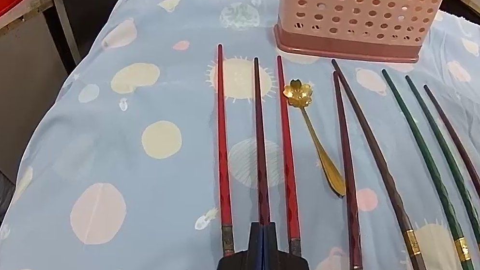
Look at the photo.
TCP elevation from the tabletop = 0.061 m
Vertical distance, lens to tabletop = 0.187 m
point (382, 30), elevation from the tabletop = 0.043 m
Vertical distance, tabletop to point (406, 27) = 0.051 m
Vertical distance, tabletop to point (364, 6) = 0.069 m
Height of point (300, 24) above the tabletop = 0.034 m
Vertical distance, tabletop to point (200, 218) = 0.000 m
